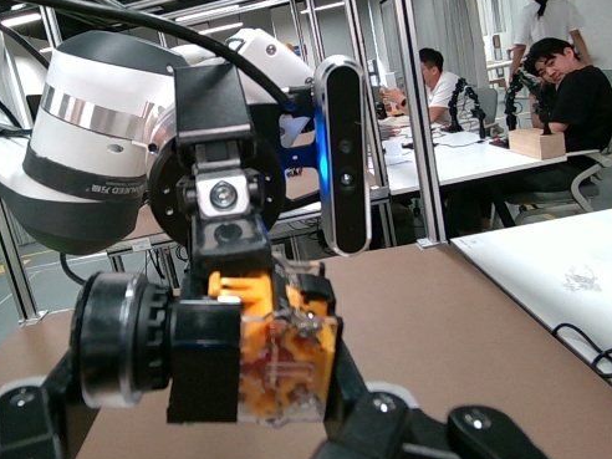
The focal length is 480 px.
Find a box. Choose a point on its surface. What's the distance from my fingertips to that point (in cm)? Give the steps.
Where the fingertips would meet: pixel (216, 351), depth ≈ 16.4 cm
Box: pixel (525, 142), depth ≈ 203.7 cm
Forward = object depth − fingertip depth = 203.7 − 16.4 = 187.3 cm
Right of the fingertips ≈ 119.4 cm
Down from the fingertips ≈ -20.3 cm
Straight-line distance = √(forward² + right² + down²) = √(187.3² + 119.4² + (-20.3)²) = 223.0 cm
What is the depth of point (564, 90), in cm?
219.8
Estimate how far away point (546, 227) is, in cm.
125.5
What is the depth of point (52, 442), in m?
0.094
